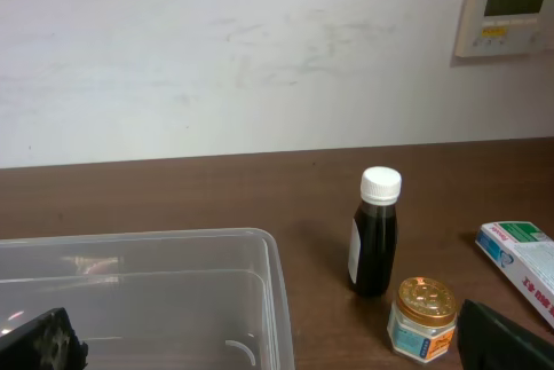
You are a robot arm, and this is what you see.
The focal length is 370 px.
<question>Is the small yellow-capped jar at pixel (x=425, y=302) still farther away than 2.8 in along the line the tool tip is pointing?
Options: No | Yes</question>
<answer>Yes</answer>
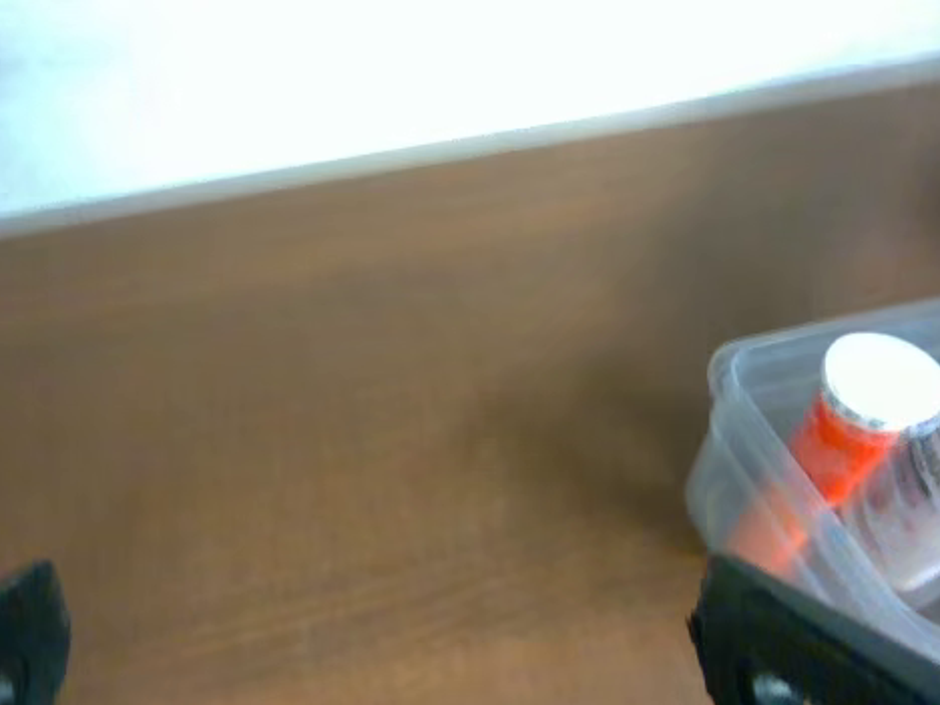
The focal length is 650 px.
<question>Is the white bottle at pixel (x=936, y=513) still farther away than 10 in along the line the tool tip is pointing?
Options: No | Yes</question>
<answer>No</answer>
